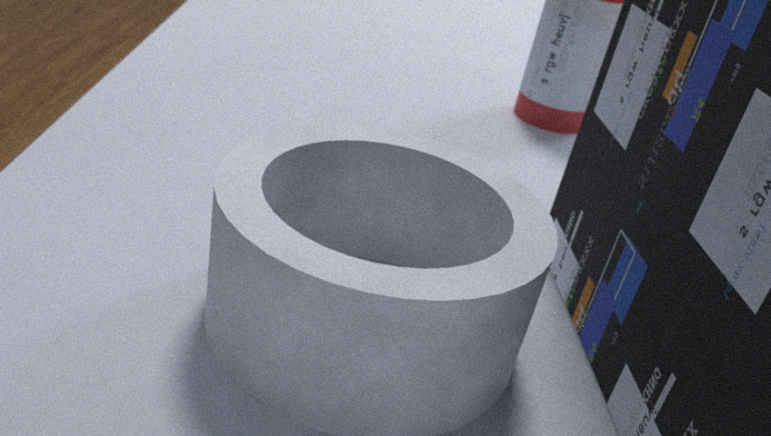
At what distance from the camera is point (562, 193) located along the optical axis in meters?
0.28

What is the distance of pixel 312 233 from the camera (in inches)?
9.75

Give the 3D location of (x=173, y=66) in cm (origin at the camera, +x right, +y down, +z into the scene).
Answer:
(-12.4, -8.8, 39.8)

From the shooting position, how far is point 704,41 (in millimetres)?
188

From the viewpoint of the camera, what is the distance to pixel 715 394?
0.16 metres

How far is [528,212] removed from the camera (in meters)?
0.21

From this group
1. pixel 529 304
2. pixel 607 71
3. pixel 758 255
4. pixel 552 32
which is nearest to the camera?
pixel 758 255

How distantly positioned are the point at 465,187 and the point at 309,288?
0.09m

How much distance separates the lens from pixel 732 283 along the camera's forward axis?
16.0 centimetres

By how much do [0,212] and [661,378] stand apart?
0.22m

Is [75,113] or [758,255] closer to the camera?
[758,255]

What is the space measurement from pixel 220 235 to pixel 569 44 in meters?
0.28

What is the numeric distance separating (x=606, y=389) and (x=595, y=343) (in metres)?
0.02

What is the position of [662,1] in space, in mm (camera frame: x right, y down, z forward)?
(87, -68, 215)

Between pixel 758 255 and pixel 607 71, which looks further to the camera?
pixel 607 71

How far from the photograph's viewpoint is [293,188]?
229 mm

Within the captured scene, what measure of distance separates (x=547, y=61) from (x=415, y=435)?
0.28 metres

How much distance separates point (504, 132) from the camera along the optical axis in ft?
1.33

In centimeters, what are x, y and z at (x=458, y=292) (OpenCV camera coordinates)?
(1.8, 1.8, 16.7)

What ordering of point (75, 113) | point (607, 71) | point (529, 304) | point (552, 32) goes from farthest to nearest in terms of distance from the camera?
point (552, 32), point (75, 113), point (607, 71), point (529, 304)

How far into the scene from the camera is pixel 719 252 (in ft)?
0.55

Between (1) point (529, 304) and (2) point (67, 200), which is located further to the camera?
(2) point (67, 200)

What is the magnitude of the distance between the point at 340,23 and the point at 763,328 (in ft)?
1.50
